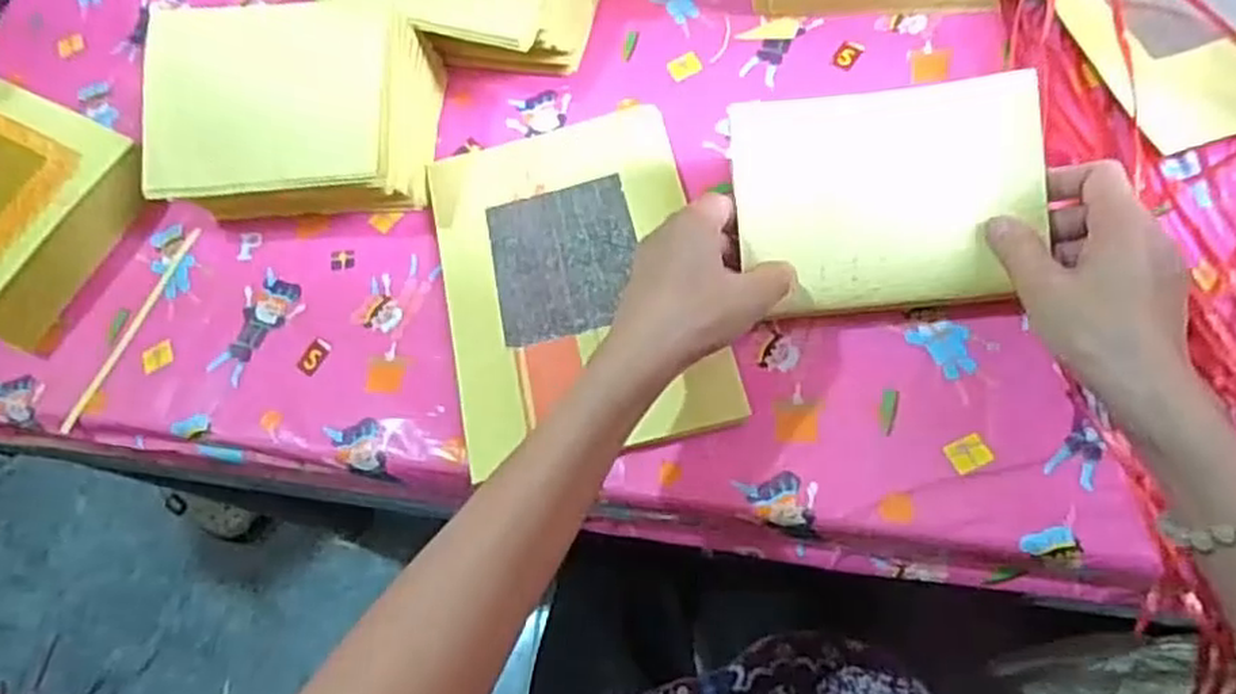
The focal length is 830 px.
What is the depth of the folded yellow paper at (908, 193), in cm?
45.1
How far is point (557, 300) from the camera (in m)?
0.506
